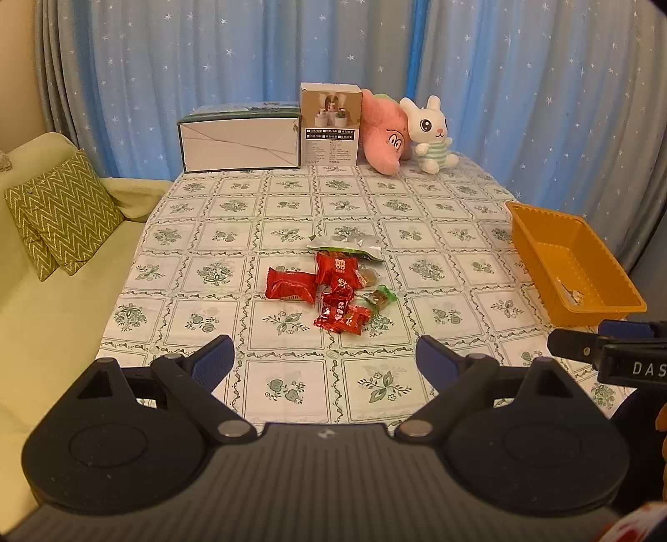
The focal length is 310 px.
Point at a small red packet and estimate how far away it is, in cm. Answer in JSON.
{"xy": [283, 284], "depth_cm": 36.9}
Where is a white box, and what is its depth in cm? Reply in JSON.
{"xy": [329, 108], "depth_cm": 61.9}
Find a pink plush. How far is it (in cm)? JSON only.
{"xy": [385, 140], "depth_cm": 67.0}
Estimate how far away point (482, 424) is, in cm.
5.7
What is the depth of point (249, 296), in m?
0.385
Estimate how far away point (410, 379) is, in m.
0.304
